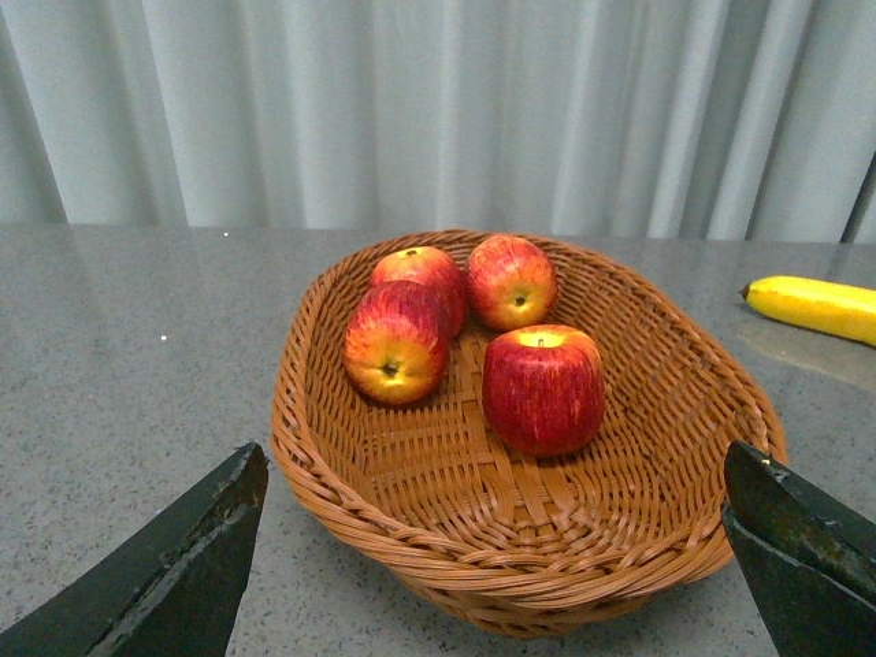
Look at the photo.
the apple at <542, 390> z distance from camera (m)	0.27
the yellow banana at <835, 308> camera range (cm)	44
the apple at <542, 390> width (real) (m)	0.06
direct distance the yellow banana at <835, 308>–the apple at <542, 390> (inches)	13
